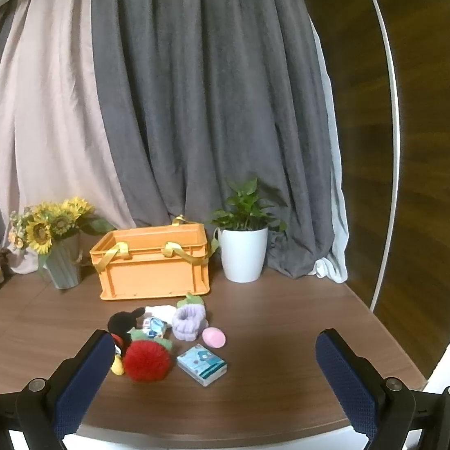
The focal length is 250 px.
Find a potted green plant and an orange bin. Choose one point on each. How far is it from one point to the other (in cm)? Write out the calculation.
Potted green plant: at (243, 226), depth ≈ 68.3 cm
Orange bin: at (162, 261), depth ≈ 59.7 cm
Difference in the image plane ≈ 22.6 cm
Depth difference = 68.3 - 59.7 = 8.6 cm
Total distance = √(difference in the image plane² + depth difference²) = √(22.6² + 8.6²) = 24.2 cm
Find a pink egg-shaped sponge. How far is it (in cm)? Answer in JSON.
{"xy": [211, 335], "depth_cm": 45.5}
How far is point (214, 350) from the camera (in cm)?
45.6
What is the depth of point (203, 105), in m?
0.609
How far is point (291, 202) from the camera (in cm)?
69.9
